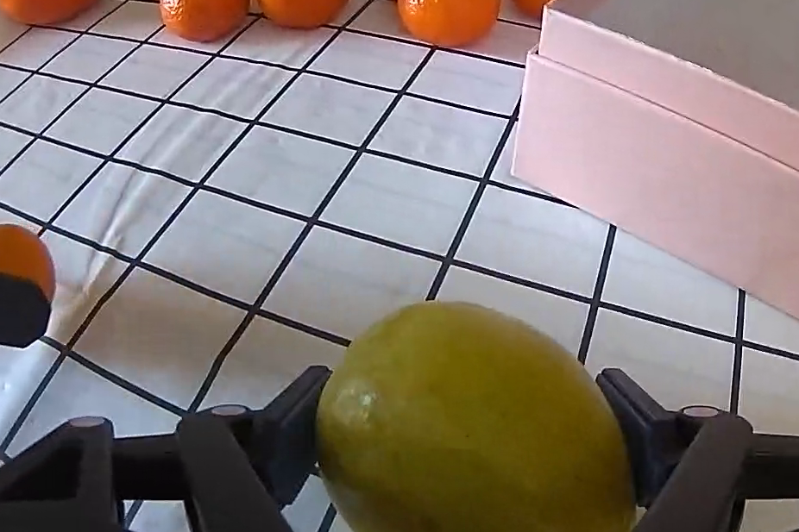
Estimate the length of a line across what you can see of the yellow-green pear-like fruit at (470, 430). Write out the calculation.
Actual size ~ 5.2 cm
Endpoints: (317, 427), (622, 434)
Apparent size = sqrt((622 - 317)**2 + (434 - 427)**2) = 305 px
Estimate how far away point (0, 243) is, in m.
0.149
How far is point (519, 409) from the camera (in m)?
0.097
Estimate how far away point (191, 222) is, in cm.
21.0
